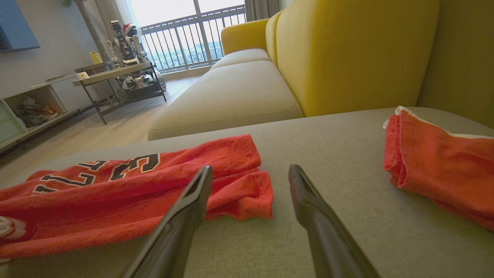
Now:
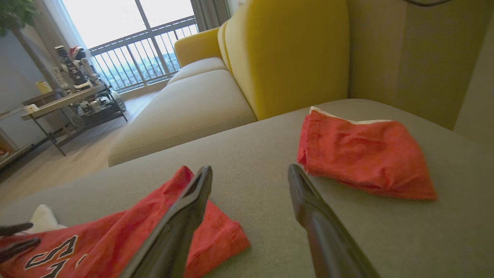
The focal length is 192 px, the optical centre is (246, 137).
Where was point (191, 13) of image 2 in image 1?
[241, 2]
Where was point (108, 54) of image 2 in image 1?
[157, 34]
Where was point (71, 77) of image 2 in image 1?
[121, 51]
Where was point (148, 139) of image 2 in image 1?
[189, 119]
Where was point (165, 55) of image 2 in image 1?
[210, 41]
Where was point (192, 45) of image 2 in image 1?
[239, 34]
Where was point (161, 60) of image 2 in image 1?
[205, 47]
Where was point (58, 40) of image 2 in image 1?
[114, 15]
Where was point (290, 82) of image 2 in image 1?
[358, 78]
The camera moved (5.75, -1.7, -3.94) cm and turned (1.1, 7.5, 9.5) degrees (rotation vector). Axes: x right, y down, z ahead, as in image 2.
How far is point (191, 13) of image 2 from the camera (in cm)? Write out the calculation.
Same point in image 1: (241, 2)
Lens distortion: small
Without the rotation = (241, 2) rotated by (-1.1, -7.5, -9.5) degrees = (194, 10)
Parallax in x = 194 - 191 = 3 px, too small to triangulate
Estimated depth ≈ 277.6 cm
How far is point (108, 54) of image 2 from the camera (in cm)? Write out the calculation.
Same point in image 1: (157, 34)
Lens distortion: small
Without the rotation = (157, 34) rotated by (-1.1, -7.5, -9.5) degrees = (108, 50)
Parallax in y = 50 - 54 = -4 px, too small to triangulate
Estimated depth ≈ 285.6 cm
